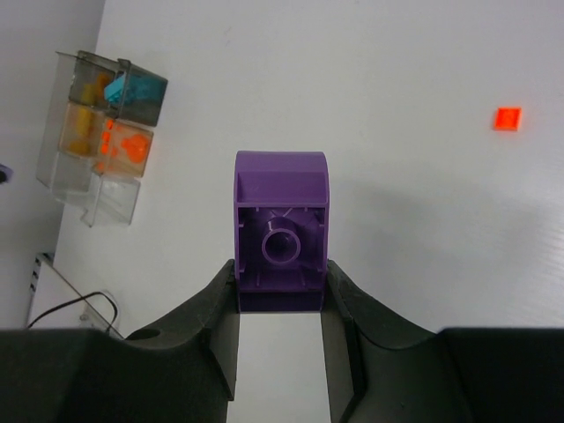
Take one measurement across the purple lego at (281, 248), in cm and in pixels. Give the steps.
Actual size ≈ 5.9 cm
Endpoints: (281, 152), (281, 311)
Size in the image = 311 − 152 = 159 px
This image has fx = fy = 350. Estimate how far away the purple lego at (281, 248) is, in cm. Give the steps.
Depth = focal length × actual size / size in the image = 350 × 5.9 / 159 = 13.0 cm
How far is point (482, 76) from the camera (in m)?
0.28
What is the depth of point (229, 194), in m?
0.43
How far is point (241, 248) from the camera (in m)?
0.13
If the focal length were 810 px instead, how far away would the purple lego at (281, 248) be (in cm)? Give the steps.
Depth = focal length × actual size / size in the image = 810 × 5.9 / 159 = 30.1 cm
